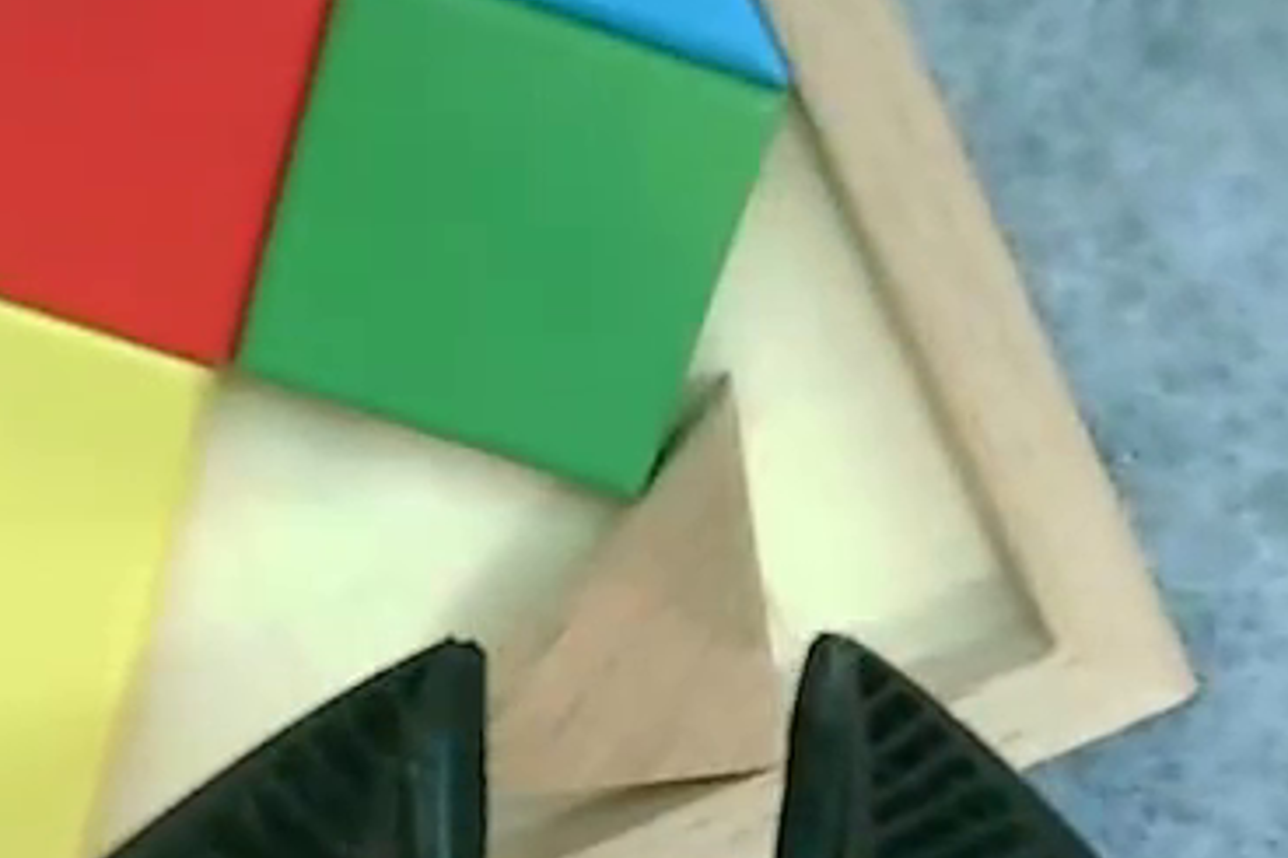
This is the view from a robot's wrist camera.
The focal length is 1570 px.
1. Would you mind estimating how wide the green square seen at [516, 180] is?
~3.4 cm
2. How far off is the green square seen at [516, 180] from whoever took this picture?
~12.3 cm
